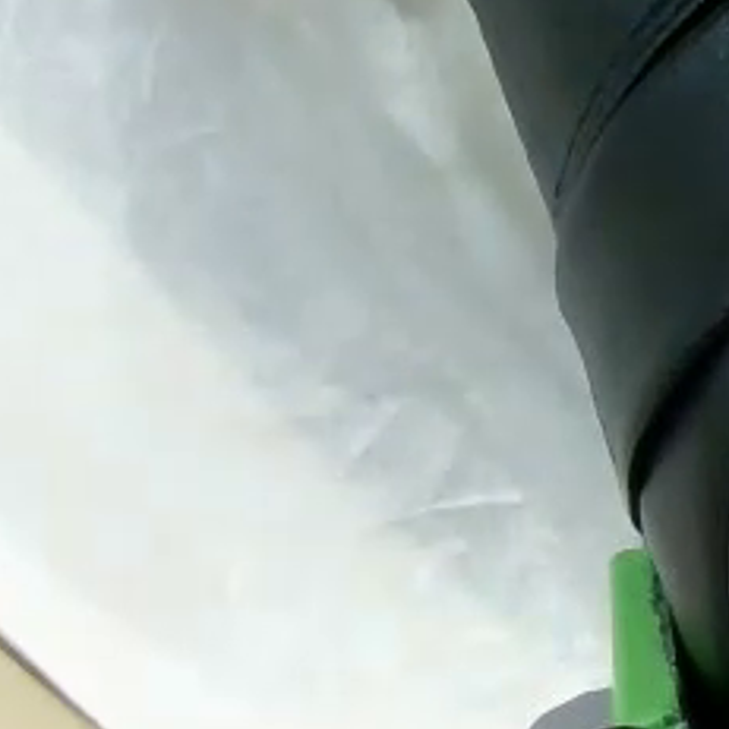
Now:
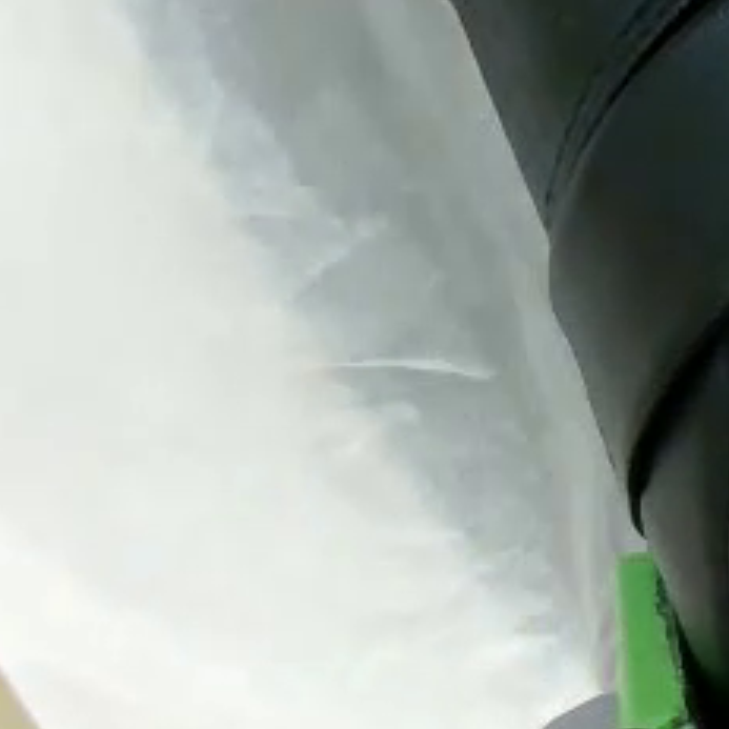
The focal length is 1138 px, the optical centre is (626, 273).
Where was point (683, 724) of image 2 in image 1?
on the gripper
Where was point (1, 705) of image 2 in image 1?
out of view
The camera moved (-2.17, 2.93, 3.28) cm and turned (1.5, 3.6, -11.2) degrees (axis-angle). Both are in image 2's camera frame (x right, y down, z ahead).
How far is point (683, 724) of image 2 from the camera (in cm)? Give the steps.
In image 1: it moves with the camera, so can't triangulate
Depth by eye ~ 10.8 cm
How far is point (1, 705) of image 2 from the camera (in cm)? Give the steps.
In image 1: out of view, so can't triangulate
Depth by eye ~ 31.4 cm
